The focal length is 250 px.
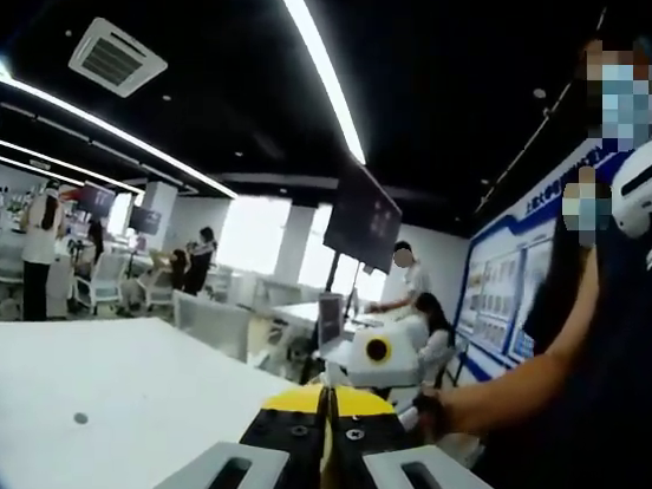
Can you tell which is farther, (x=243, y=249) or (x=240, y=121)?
(x=243, y=249)

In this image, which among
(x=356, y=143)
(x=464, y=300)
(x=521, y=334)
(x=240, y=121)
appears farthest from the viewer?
(x=464, y=300)

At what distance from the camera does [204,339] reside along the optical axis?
1.07m

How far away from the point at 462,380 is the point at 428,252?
2473 millimetres

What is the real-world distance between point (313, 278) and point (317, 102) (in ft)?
10.74

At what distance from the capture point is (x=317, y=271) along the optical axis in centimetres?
481.9

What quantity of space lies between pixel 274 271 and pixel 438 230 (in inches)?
131.46

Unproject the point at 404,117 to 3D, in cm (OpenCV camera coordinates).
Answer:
(78.3, -131.1, 222.4)

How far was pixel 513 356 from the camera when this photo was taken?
5.207 feet

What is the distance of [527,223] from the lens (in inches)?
77.75

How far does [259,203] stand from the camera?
212.71 inches

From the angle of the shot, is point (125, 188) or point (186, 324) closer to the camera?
point (186, 324)

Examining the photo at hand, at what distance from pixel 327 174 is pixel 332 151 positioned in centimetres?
70.4

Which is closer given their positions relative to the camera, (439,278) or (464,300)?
(464,300)

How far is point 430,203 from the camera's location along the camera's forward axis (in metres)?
3.69

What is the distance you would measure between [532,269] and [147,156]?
6315 mm

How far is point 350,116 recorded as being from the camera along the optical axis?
6.397 feet

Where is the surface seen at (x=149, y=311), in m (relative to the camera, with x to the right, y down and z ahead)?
(-2.305, 0.800, 2.569)

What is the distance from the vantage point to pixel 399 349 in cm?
21.3

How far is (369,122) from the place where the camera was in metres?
2.45

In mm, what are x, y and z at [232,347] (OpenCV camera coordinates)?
(-457, 489, 1072)

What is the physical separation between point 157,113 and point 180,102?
550 millimetres

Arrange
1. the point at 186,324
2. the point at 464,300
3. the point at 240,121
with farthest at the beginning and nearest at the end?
the point at 464,300 > the point at 240,121 > the point at 186,324
